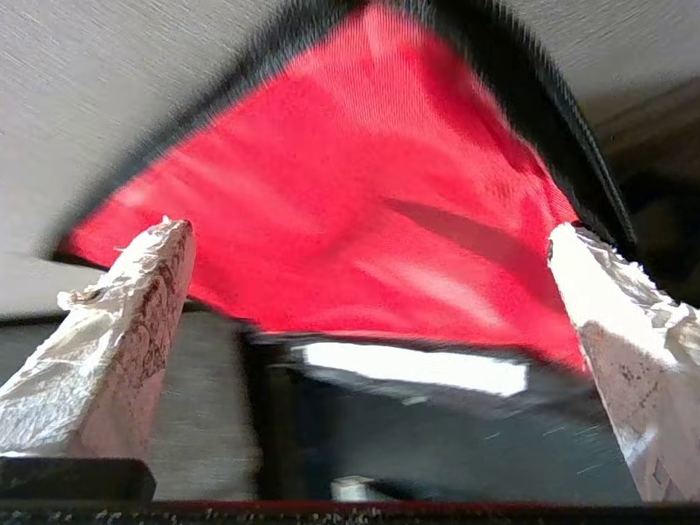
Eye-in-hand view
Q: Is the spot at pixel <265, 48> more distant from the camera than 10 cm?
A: yes
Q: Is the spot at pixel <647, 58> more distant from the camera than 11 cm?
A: yes
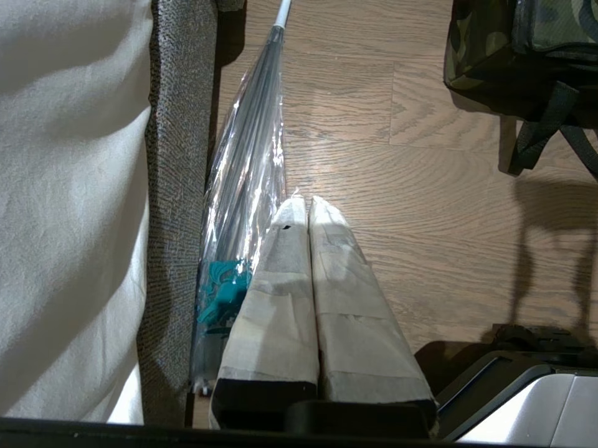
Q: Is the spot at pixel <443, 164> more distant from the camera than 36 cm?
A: yes
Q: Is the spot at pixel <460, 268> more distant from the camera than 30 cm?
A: yes
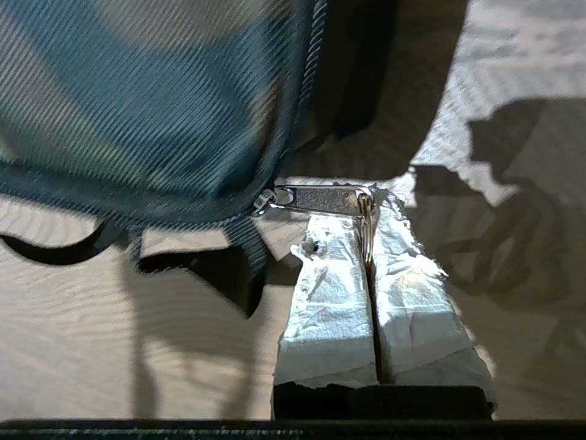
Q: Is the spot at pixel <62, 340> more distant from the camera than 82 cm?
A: no
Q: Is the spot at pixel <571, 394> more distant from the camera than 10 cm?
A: yes
